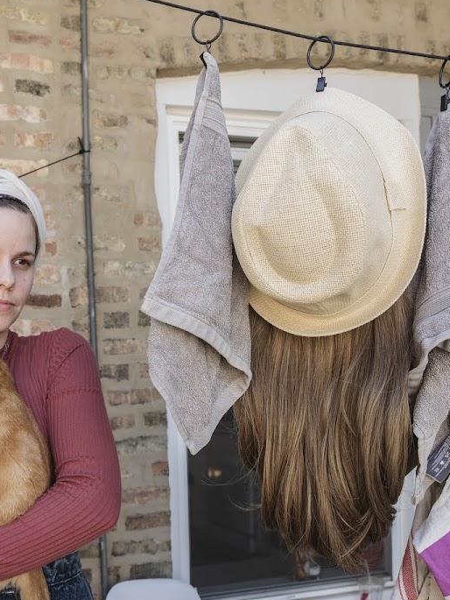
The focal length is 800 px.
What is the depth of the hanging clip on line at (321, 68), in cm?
144.5
